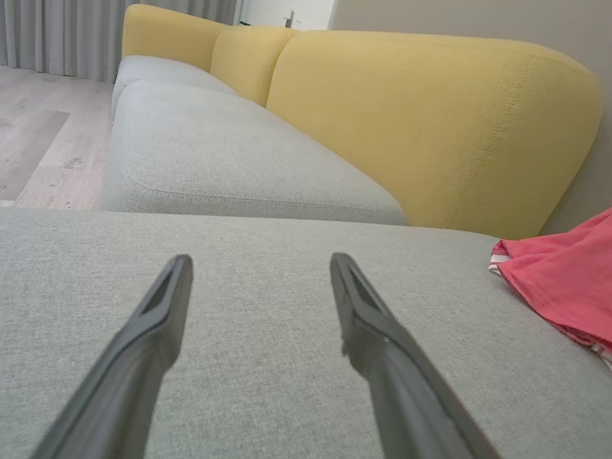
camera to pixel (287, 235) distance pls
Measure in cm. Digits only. 35.3
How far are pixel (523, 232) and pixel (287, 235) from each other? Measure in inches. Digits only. 25.8
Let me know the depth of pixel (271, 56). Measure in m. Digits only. 1.524
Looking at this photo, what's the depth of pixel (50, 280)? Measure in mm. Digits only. 196
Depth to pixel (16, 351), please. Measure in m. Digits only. 0.148
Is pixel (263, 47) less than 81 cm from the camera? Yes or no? No.
